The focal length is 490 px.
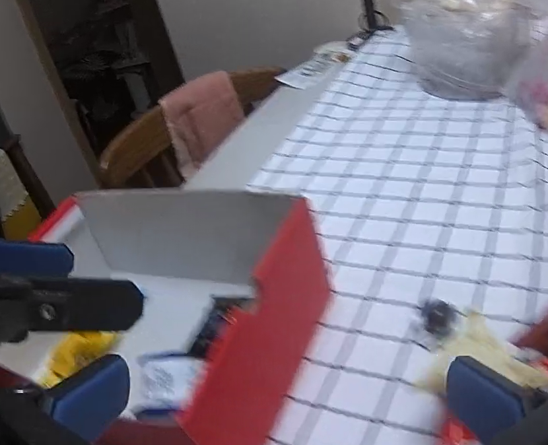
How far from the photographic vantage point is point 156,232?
48.5 centimetres

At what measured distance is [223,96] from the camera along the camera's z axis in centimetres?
94.7

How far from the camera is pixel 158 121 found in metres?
0.910

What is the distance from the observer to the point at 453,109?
66.3cm

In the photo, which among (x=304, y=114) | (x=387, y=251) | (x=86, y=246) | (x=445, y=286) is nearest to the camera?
(x=445, y=286)

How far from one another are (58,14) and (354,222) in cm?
330.0

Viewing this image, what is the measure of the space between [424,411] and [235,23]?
3.689 ft

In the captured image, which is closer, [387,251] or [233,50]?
[387,251]

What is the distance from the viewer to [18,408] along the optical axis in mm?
74

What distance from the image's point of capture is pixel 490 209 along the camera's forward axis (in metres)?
0.472

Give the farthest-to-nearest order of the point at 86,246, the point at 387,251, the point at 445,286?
1. the point at 86,246
2. the point at 387,251
3. the point at 445,286

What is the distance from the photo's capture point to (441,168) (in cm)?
55.5

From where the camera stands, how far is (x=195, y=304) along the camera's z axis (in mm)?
474

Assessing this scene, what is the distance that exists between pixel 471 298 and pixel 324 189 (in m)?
0.245

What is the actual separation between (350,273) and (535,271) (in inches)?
6.77

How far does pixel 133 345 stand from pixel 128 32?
311.8 centimetres

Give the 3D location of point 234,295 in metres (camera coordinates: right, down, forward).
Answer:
(-0.039, 0.070, 0.470)

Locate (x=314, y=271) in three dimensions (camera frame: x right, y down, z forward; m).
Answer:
(0.032, 0.039, 0.393)

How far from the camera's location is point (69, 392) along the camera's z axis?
0.095 meters

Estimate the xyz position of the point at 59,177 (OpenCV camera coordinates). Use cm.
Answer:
(-99.2, -21.6, 211.8)

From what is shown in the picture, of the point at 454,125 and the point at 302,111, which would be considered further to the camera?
the point at 302,111

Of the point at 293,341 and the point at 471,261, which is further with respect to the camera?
the point at 471,261

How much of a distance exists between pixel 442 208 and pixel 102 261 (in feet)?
1.254
